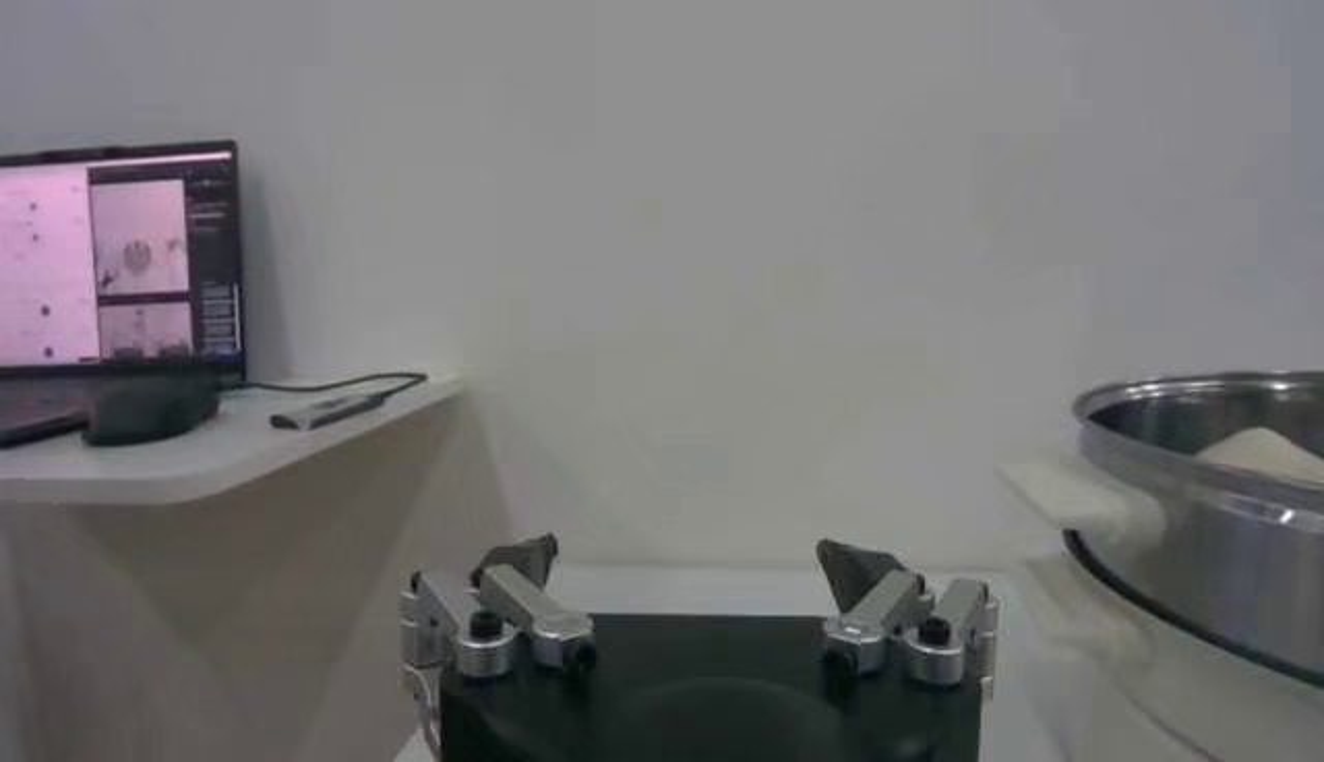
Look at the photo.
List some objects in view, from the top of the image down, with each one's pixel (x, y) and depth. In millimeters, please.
laptop: [118, 264]; 727 mm
black computer mouse: [137, 411]; 490 mm
silver metal pot: [1234, 558]; 270 mm
white electric cooker: [1184, 595]; 291 mm

